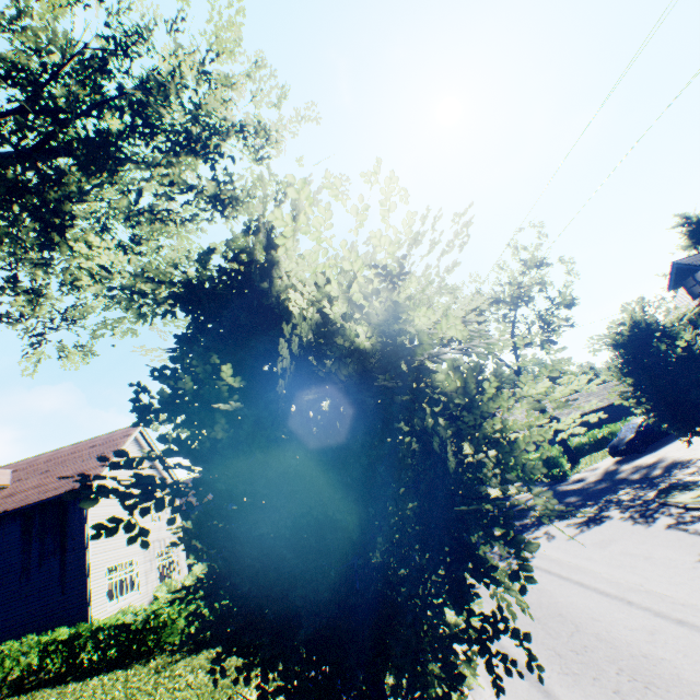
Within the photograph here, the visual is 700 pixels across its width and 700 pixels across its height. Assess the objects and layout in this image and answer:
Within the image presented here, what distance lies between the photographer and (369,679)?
2816mm

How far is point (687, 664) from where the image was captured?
5.06 meters

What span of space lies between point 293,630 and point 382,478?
4.30 ft

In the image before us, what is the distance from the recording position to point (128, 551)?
20484 mm

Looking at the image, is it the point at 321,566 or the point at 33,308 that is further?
the point at 33,308

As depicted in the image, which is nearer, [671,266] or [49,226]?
[49,226]

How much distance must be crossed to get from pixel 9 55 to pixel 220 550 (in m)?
6.10

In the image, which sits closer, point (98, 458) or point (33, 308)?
point (98, 458)

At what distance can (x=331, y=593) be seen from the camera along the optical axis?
2.88 metres

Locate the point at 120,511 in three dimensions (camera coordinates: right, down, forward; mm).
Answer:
(-13687, 9636, 20906)

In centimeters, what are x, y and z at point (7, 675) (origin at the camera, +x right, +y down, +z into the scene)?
(-1250, 1186, 1276)

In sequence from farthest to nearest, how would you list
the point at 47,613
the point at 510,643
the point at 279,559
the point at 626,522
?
the point at 47,613, the point at 626,522, the point at 510,643, the point at 279,559

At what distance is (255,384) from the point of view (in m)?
3.42

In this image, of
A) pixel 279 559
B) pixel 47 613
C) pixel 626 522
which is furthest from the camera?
pixel 47 613

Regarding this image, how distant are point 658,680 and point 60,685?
1708 centimetres

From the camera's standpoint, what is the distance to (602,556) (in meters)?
9.66

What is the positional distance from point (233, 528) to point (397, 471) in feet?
4.06

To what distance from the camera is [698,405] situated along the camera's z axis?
34.2 feet

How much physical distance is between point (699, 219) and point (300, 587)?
69406 millimetres

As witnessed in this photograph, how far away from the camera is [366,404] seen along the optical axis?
8.68 feet

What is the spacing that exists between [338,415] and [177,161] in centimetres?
799

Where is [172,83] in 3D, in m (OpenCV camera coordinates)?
(-3.22, -4.82, 6.33)

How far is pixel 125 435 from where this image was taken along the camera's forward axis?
23703mm
